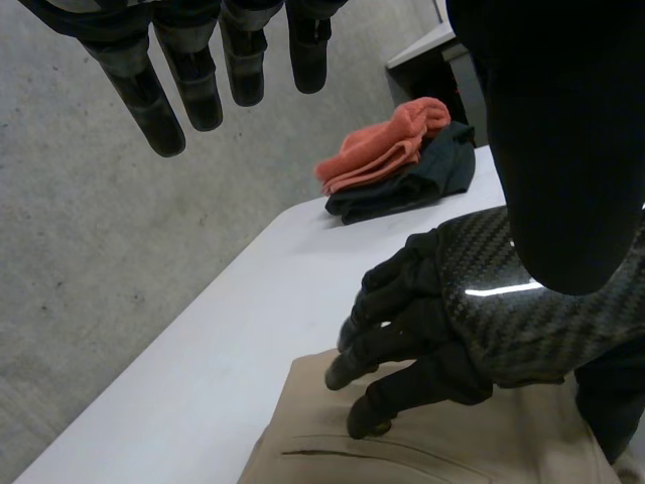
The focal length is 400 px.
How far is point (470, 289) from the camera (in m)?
0.173
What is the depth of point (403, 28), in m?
1.905
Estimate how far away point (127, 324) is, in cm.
65.1
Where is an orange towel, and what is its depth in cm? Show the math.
Location: (375, 150)
Edges: (323, 183), (447, 111)
Size in the image = √((447 − 323)² + (183 − 111)²) = 143 px
Actual size ≈ 23.7 cm
Distance from the camera = focal length × actual size / size in the image = 400 × 23.7 / 143 = 66.3 cm
